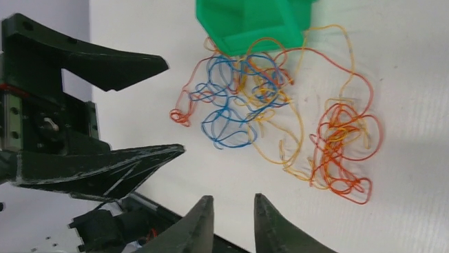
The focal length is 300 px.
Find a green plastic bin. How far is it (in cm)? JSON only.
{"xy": [240, 18], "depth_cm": 39.5}
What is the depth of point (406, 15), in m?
0.277
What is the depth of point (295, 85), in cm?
36.6
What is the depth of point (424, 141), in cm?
28.1
